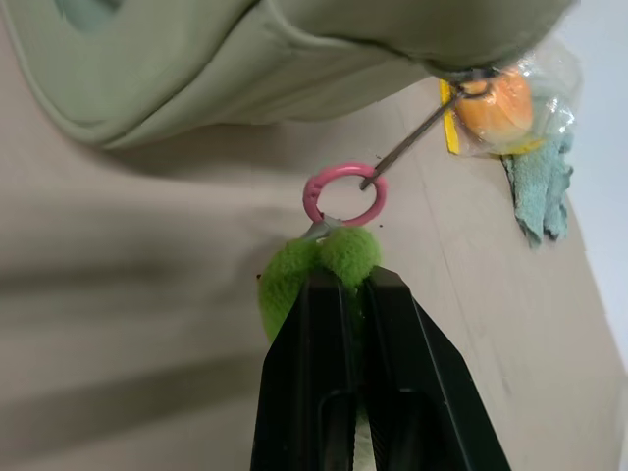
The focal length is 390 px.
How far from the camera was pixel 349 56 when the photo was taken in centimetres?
7.6

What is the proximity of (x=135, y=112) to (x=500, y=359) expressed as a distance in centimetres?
27.7

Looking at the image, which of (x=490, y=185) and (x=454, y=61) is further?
(x=490, y=185)

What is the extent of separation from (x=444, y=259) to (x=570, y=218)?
1.305 feet

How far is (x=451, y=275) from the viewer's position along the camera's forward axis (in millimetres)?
252

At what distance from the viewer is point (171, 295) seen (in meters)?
0.12

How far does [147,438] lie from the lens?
10.2 cm

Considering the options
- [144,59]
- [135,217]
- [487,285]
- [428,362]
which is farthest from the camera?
[487,285]

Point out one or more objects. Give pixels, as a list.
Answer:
- pink ring (344,195)
- green plush keychain (295,279)

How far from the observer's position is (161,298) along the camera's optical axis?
0.11 m

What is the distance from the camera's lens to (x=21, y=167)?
97mm

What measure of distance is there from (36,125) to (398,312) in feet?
0.34

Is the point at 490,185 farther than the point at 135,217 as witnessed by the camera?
Yes

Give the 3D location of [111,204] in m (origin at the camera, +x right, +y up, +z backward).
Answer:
(-0.056, 0.010, -0.109)

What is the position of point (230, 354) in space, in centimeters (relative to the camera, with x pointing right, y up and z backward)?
(-2.5, -3.7, -12.3)

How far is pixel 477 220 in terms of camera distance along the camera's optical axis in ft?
1.00

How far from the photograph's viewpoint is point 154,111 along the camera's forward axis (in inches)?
3.84

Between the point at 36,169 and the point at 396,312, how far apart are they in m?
0.10
